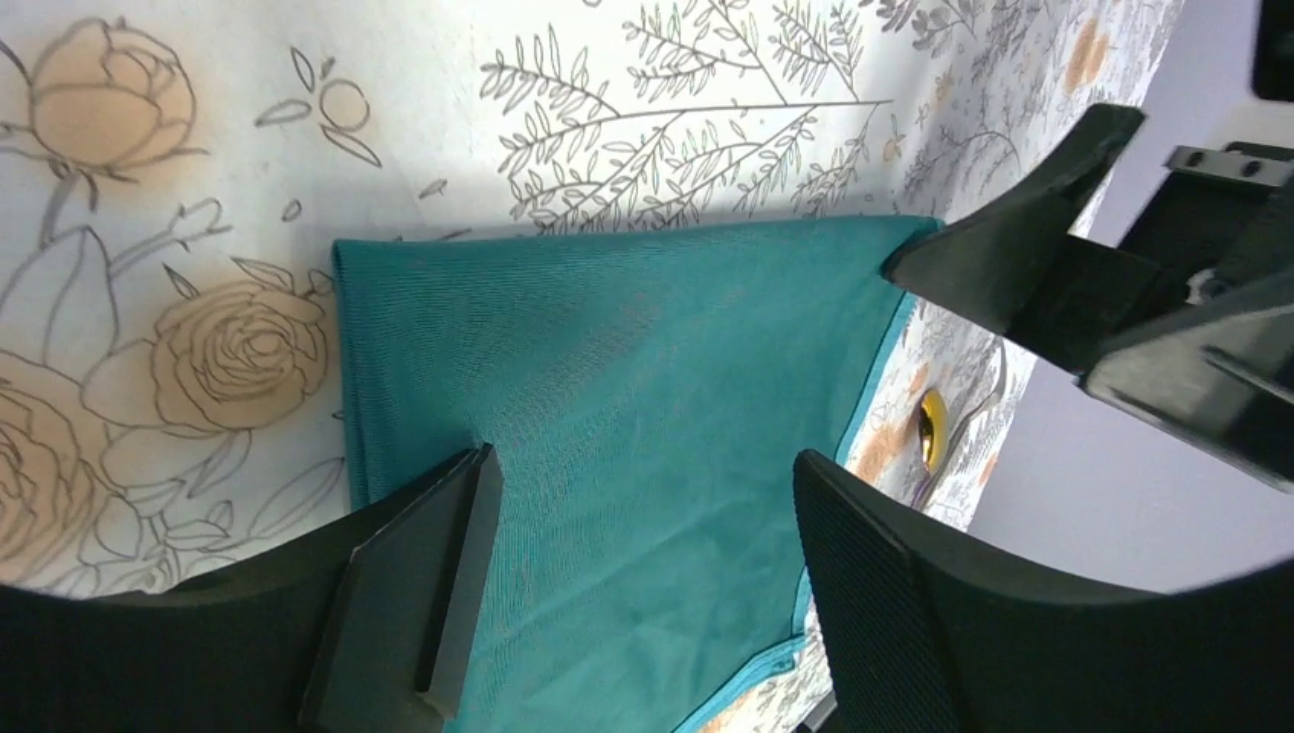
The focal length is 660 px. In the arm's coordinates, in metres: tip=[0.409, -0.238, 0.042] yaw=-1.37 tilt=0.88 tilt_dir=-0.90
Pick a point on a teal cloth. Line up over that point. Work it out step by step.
Teal cloth: at (653, 358)
Going straight down, the gripper lands at: (564, 412)
Error right in the image ≈ 0.031 m
Error up in the image ≈ 0.004 m
Image right, in the arm's axes = (cos(yaw), sin(yaw)) = (cos(-1.37), sin(-1.37)) = (0.199, -0.980)
Image up, in the arm's axes = (-sin(yaw), cos(yaw)) = (0.980, 0.199)
Move = error right · image right + error up · image up = 0.031 · (0.199, -0.980) + 0.004 · (0.980, 0.199) = (0.010, -0.030) m
Goal = tip + move = (0.409, -0.238) + (0.010, -0.030) = (0.419, -0.268) m
Length of the move = √(0.010² + (-0.030)²) = 0.032 m
Lined up to begin with (within 0.02 m)? 0.032 ≥ 0.02, so no
